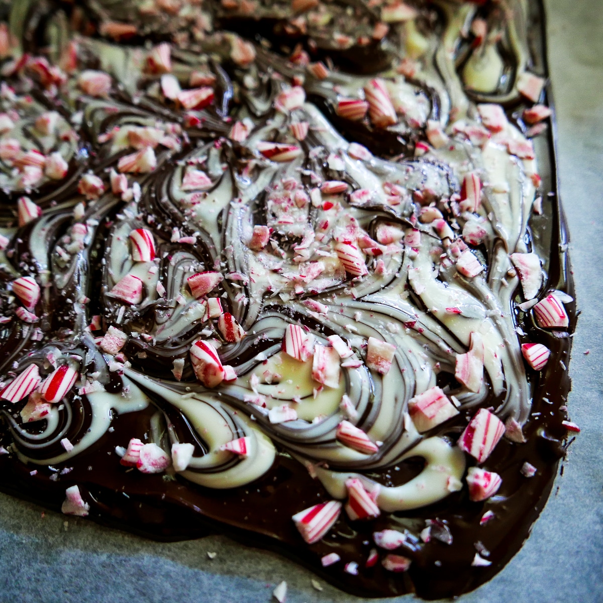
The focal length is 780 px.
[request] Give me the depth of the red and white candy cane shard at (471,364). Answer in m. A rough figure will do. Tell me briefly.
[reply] Somewhere near 0.21 meters.
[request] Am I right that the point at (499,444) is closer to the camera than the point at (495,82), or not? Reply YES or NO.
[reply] YES
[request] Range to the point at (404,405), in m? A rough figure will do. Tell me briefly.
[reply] 0.20 meters from the camera.
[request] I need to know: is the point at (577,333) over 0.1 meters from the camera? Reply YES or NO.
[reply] YES
